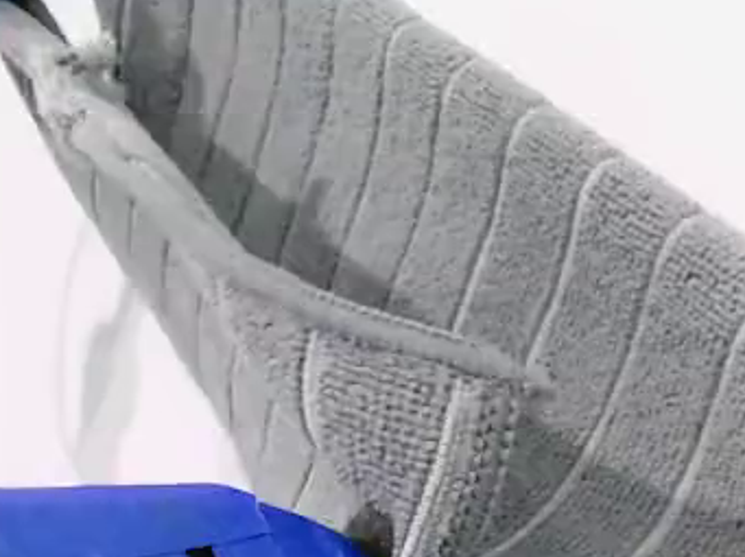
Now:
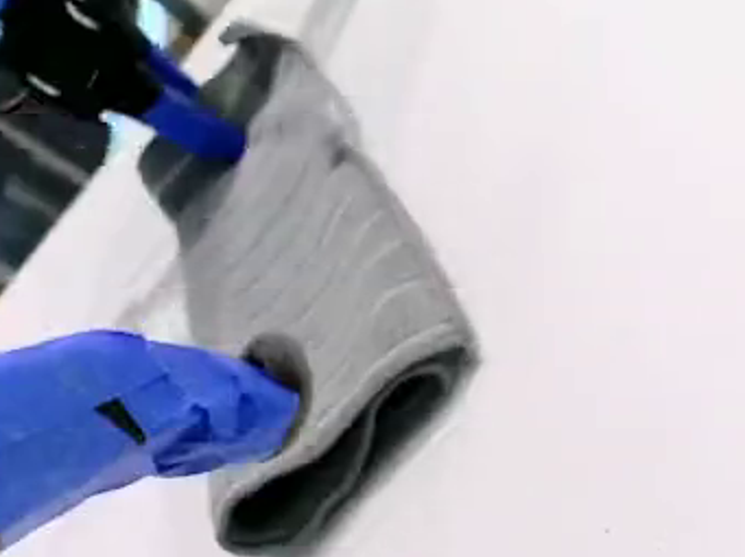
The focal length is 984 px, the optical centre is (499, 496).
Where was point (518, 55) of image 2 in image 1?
out of view
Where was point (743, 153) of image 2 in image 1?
out of view
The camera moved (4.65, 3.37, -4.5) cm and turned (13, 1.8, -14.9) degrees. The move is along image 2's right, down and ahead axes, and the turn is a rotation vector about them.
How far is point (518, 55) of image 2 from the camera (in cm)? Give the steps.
Same point in image 1: out of view, so can't triangulate
Depth by eye: about 32.6 cm
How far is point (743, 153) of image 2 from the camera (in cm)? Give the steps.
Same point in image 1: out of view, so can't triangulate
Depth by eye: about 23.8 cm
